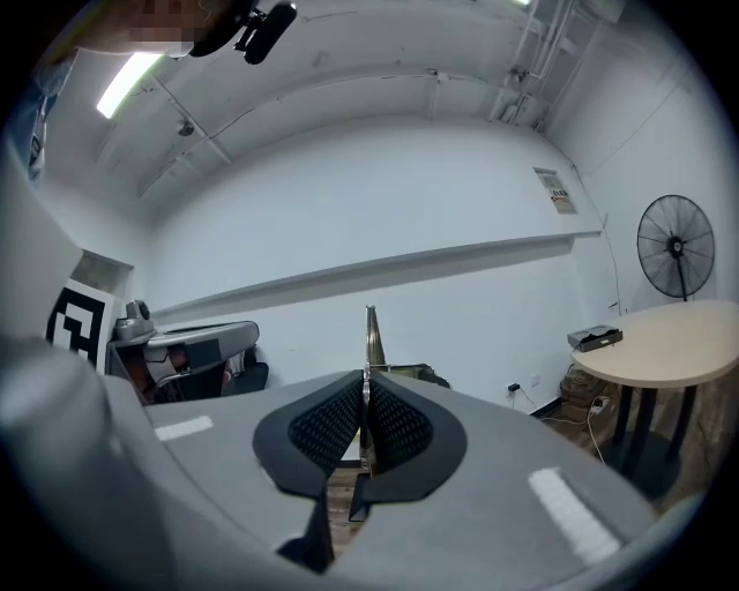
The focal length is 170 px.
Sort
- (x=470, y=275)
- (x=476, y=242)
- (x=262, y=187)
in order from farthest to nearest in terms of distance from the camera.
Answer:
(x=262, y=187)
(x=470, y=275)
(x=476, y=242)

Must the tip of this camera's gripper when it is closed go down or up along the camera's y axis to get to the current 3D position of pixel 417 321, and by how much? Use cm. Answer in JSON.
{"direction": "down", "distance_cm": 15.6}

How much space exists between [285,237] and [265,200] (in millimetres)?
499

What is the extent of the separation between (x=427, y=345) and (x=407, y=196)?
3.572 ft

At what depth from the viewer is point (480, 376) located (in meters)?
1.09

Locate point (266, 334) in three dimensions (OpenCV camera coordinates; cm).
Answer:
(-82.5, 34.1, 126.3)

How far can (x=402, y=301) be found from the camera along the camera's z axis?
3.996 feet

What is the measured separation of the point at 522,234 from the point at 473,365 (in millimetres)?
1068

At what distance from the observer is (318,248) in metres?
1.17

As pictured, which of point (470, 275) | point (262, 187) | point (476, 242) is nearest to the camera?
point (476, 242)

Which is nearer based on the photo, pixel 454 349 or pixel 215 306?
pixel 454 349

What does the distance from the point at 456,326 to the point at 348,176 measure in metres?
1.43

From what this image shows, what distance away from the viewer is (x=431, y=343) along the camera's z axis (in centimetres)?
115.7

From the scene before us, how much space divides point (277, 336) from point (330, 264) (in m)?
0.71

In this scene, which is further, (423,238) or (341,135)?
(341,135)

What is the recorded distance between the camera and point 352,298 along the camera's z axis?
125.0cm

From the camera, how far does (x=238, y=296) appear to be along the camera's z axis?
1.34 meters

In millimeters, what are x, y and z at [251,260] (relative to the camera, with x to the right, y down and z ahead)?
(-921, -246, 1204)

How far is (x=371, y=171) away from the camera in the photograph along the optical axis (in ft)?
4.11

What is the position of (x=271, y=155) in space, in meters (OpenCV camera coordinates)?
(-1.019, -1.434, 1.414)

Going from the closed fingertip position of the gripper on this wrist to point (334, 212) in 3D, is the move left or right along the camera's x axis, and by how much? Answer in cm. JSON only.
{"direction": "left", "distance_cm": 24.8}

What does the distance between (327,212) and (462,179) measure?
3.676ft

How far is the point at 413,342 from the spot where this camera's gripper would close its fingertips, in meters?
1.15

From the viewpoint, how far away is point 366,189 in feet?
4.01

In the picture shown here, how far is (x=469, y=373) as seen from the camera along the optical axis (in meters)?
1.10

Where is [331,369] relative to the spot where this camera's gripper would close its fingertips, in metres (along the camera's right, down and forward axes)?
(-0.260, 0.511, 1.074)
